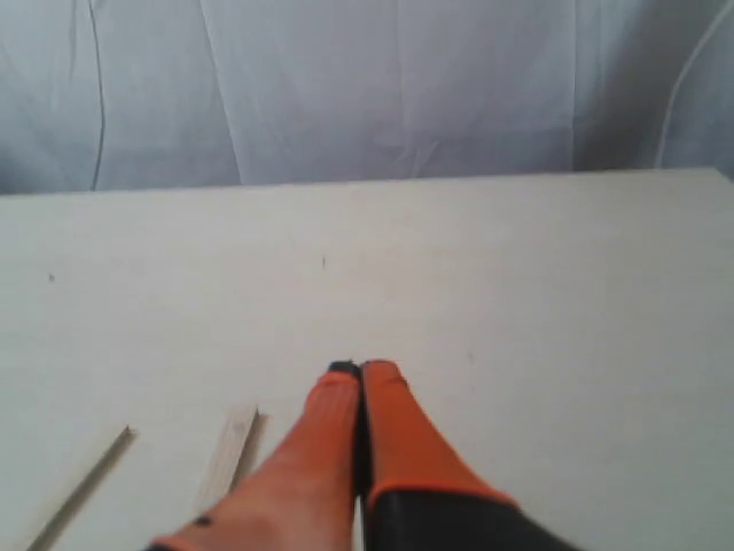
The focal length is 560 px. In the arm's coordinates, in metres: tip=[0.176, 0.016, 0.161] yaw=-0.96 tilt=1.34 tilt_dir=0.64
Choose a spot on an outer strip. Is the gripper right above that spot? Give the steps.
Outer strip: pixel (70, 484)
Where the gripper would land: below the image
Gap right in the image ≈ -0.189 m
Gap up in the image ≈ 0.122 m
Image right, in the arm's axes = (cos(yaw), sin(yaw)) = (cos(-0.96), sin(-0.96)) = (0.574, -0.819)
Image up, in the arm's axes = (-sin(yaw), cos(yaw)) = (0.819, 0.574)
Move = gap right · image right + gap up · image up = -0.189 · (0.574, -0.819) + 0.122 · (0.819, 0.574) = (-0.009, 0.225) m
Target = tip + move = (0.176, 0.016) + (-0.009, 0.225) = (0.167, 0.241) m
Distance to move = √((-0.009)² + 0.225²) = 0.225 m
Lined up (within 0.02 m)? 0.225 ≥ 0.02, so no
